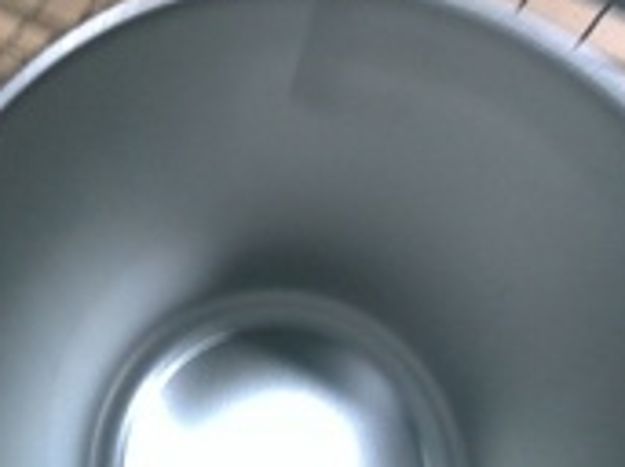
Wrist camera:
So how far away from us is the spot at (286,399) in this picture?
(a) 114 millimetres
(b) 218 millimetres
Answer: (a) 114 millimetres
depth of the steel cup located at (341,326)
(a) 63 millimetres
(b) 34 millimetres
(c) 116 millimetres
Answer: (c) 116 millimetres
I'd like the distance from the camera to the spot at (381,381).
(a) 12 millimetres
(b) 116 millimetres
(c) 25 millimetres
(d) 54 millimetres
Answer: (b) 116 millimetres
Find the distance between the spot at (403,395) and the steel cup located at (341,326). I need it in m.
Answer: 0.013 metres
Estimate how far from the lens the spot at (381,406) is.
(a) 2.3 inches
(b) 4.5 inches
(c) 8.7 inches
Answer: (b) 4.5 inches
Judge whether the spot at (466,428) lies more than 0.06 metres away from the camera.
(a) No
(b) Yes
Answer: (b) Yes
